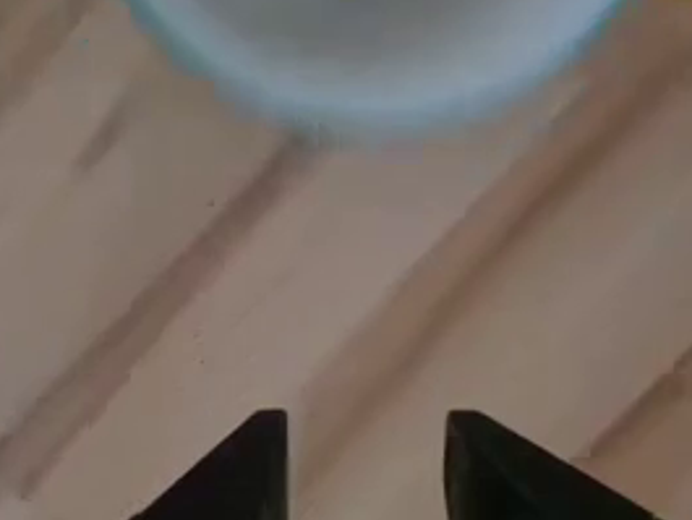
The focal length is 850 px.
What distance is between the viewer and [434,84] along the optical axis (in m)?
0.123

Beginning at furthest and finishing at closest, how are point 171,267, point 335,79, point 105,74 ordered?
point 171,267
point 105,74
point 335,79

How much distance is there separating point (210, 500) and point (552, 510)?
31 mm

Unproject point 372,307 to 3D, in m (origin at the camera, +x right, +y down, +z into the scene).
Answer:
(0.007, 0.014, 0.252)

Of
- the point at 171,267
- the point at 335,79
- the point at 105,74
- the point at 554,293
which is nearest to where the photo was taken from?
the point at 335,79

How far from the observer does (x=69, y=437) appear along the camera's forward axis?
0.810 feet

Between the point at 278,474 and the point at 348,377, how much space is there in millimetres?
172

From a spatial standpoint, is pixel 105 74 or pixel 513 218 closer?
pixel 105 74

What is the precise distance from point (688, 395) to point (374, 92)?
0.209 meters

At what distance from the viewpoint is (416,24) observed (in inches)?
4.83

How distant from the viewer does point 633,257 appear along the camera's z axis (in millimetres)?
263

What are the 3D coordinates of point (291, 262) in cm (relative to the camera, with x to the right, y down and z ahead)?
(-1.6, 0.1, 24.1)

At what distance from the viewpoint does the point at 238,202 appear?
0.762 feet

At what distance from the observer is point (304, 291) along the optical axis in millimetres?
246

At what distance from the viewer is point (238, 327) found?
0.805 ft

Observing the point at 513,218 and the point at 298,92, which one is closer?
the point at 298,92

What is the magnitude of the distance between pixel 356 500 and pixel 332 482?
0.039 feet

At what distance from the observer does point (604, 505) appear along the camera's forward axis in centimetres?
7.8

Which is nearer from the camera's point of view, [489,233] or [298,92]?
[298,92]

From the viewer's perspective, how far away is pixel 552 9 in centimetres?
12.2

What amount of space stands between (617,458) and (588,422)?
0.067 feet

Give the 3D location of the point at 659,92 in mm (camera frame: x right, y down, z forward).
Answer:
(88, -47, 246)

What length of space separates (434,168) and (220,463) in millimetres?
165
